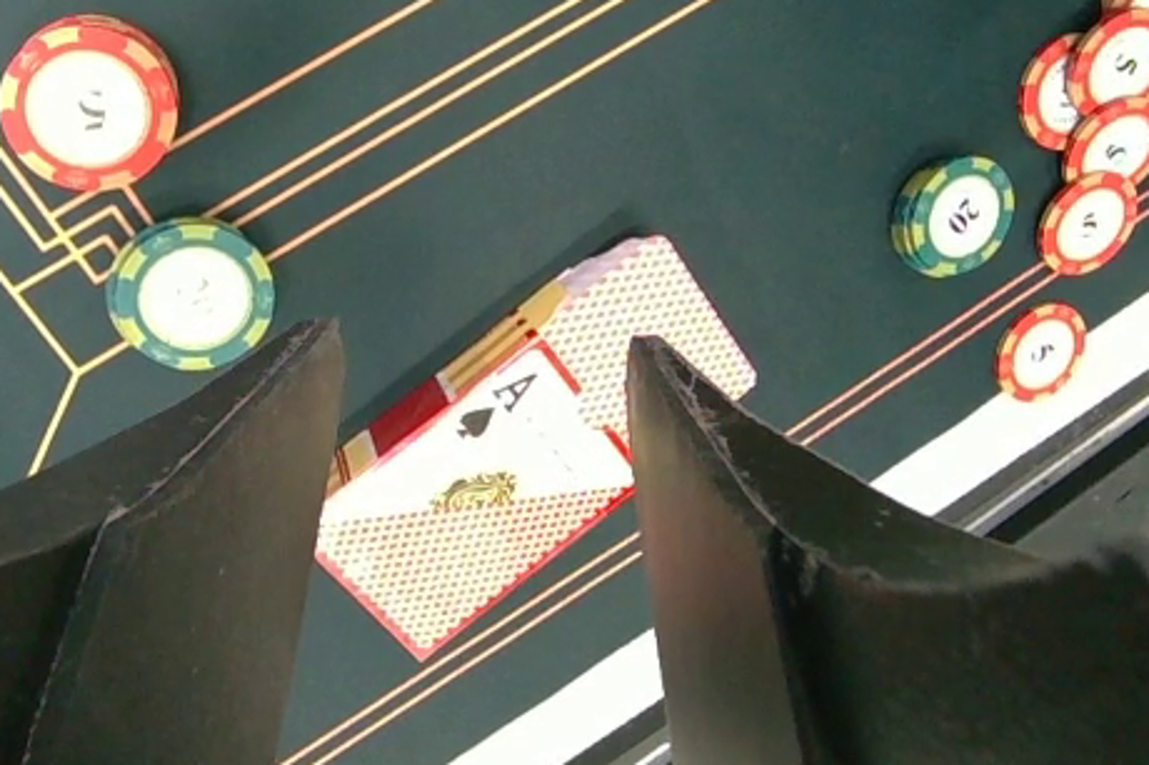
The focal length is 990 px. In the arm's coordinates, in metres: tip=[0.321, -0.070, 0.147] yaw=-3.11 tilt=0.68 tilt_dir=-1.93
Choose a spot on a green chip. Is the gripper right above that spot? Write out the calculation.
Green chip: pixel (193, 283)
Spot straight below the gripper: (359, 176)
Error right in the image ≈ -0.046 m
Error up in the image ≈ -0.023 m
Image right, in the arm's axes = (cos(yaw), sin(yaw)) = (cos(-3.11), sin(-3.11)) = (-1.000, -0.032)
Image up, in the arm's axes = (-sin(yaw), cos(yaw)) = (0.032, -1.000)
Move = error right × image right + error up × image up = -0.046 × (-1.000, -0.032) + (-0.023) × (0.032, -1.000) = (0.045, 0.024) m
Goal = tip + move = (0.321, -0.070) + (0.045, 0.024) = (0.366, -0.046) m
Distance to move = √(0.045² + 0.024²) = 0.051 m
Lined up (within 0.02 m)? 0.051 ≥ 0.02, so no
